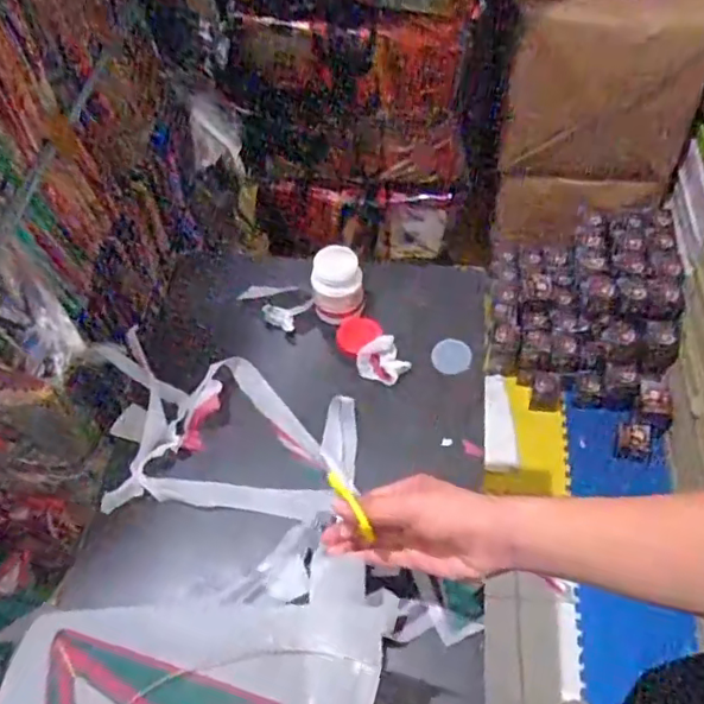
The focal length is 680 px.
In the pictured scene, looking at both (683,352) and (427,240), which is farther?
(427,240)

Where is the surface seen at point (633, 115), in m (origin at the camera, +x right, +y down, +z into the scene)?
(0.555, -0.466, 1.330)

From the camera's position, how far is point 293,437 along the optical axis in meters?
0.725

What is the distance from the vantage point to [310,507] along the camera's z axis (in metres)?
0.692

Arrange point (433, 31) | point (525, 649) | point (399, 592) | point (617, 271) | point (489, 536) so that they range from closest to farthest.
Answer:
point (489, 536) → point (399, 592) → point (433, 31) → point (525, 649) → point (617, 271)

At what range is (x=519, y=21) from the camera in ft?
3.788

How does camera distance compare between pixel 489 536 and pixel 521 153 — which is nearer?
pixel 489 536

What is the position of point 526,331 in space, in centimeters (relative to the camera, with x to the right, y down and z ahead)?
(37.6, -4.4, 145.6)

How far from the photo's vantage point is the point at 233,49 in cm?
123.8

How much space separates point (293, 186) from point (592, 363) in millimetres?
737

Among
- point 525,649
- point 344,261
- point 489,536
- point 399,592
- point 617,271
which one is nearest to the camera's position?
point 489,536

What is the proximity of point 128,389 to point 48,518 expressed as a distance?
346mm

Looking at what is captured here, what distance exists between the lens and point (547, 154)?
55.91 inches

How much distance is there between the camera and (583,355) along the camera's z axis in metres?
1.430

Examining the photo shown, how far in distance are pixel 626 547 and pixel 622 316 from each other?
39.36 inches

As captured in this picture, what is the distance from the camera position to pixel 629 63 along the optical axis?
3.978 feet

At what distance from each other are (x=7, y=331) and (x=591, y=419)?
1.143 meters

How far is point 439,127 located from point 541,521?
1.012 metres

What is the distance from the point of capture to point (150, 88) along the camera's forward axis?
1.124m

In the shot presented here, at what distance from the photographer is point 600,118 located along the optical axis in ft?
4.408

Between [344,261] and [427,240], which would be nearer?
[344,261]

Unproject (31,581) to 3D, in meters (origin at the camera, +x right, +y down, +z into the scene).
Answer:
(-0.479, 0.343, 1.017)

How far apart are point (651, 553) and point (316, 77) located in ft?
3.449
